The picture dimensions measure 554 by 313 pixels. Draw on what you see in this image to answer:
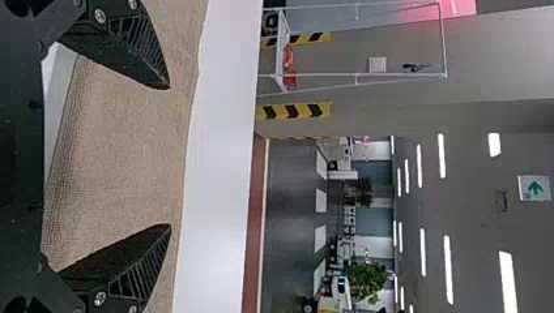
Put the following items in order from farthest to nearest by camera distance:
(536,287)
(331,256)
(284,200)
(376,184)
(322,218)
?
(376,184)
(331,256)
(322,218)
(284,200)
(536,287)

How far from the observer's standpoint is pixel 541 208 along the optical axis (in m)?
2.693

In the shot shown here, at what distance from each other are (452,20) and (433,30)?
151 millimetres

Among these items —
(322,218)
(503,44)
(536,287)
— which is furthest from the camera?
(322,218)

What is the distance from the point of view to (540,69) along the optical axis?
6.057 ft

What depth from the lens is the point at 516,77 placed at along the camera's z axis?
6.146 feet

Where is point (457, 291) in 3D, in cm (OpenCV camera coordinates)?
(317.7, 245.5, 505.3)

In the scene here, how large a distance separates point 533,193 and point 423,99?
150.6 centimetres

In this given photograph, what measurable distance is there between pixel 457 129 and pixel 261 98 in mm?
1741

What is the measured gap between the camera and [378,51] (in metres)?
2.182

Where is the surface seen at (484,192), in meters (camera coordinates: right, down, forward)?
(2.865, 0.525, 3.972)

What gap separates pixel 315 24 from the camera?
2.374 m

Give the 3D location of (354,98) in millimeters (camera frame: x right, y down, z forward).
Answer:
(560, -434, 2161)

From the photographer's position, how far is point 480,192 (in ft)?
13.364

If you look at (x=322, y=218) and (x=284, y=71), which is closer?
(x=284, y=71)

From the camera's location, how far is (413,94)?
2.040m

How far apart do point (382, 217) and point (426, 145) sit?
24.667ft

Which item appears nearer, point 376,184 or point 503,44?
point 503,44

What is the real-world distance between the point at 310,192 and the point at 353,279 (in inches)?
160.57

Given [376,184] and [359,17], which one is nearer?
[359,17]

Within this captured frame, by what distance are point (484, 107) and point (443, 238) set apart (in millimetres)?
4824

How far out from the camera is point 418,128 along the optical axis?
2519mm

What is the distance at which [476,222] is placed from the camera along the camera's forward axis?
4.224 metres
